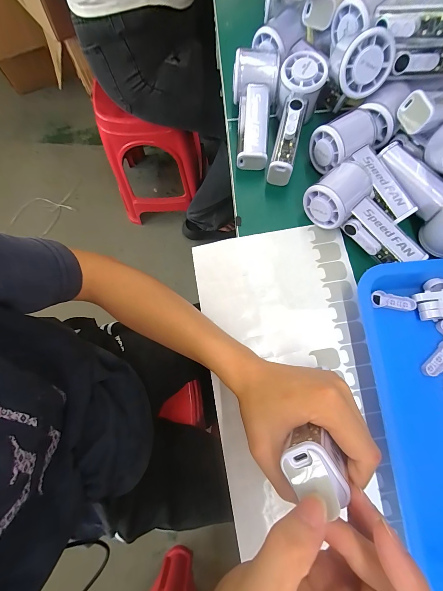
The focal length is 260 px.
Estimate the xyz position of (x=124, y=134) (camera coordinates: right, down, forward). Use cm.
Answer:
(-29.6, -47.5, 82.6)

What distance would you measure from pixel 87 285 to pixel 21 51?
163.3cm

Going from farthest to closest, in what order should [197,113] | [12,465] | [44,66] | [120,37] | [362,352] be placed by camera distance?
[44,66] > [197,113] > [120,37] > [362,352] > [12,465]

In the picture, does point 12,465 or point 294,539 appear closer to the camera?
point 294,539

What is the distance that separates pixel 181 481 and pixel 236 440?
25.1cm

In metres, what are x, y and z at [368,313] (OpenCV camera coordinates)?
(0.175, 0.025, 0.314)

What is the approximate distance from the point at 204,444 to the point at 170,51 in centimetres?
85.3

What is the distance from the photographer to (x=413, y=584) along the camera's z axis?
0.099 metres

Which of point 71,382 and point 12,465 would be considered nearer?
point 12,465

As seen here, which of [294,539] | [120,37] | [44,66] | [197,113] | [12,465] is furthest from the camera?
[44,66]

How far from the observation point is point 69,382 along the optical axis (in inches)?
13.55

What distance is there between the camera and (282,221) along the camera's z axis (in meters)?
0.363

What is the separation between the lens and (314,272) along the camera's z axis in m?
0.337

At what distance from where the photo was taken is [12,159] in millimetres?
1378

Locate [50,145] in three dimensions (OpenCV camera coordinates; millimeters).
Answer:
(-871, -743, 1377)

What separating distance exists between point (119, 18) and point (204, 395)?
81.4 cm

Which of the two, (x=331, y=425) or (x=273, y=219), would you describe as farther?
(x=273, y=219)

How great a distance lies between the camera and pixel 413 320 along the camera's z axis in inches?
12.24

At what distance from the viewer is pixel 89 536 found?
359 millimetres

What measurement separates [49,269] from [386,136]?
42.7 cm

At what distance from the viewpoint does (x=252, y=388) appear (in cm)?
20.7

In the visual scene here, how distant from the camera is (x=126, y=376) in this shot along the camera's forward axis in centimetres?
41.6

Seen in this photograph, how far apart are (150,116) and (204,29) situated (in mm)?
234
